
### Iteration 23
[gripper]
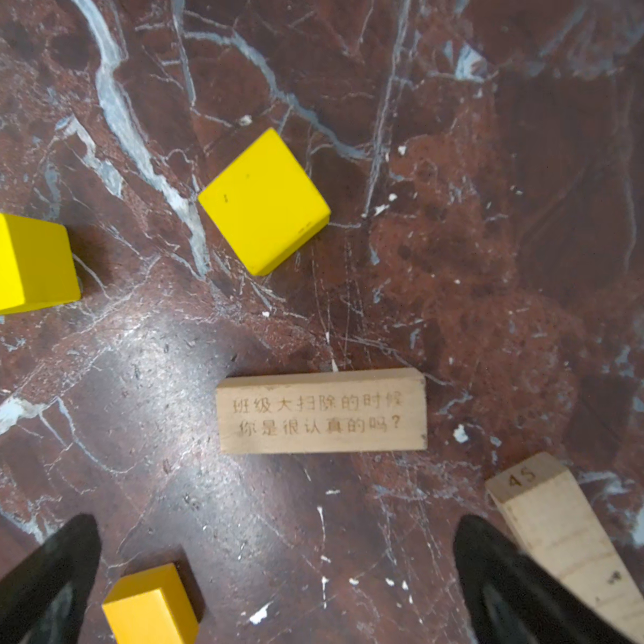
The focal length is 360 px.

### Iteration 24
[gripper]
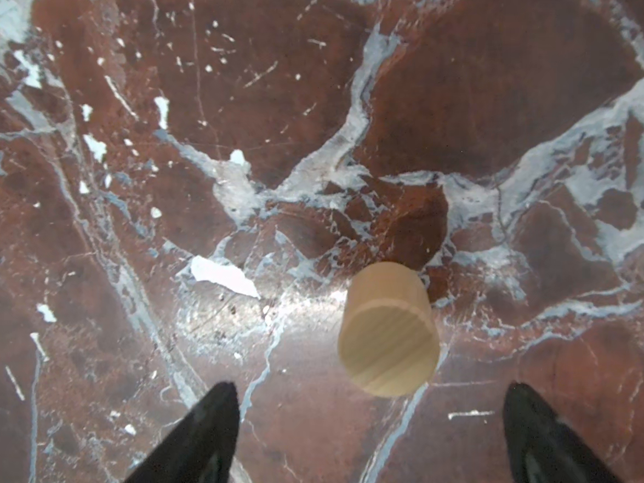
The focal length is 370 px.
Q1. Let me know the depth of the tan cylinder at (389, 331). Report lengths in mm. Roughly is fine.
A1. 107

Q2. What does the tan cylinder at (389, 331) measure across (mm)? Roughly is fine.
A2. 29

